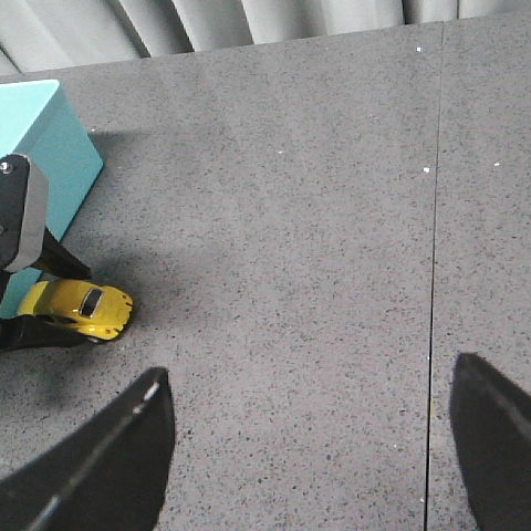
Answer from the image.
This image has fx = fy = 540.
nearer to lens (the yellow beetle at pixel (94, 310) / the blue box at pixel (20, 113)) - The yellow beetle.
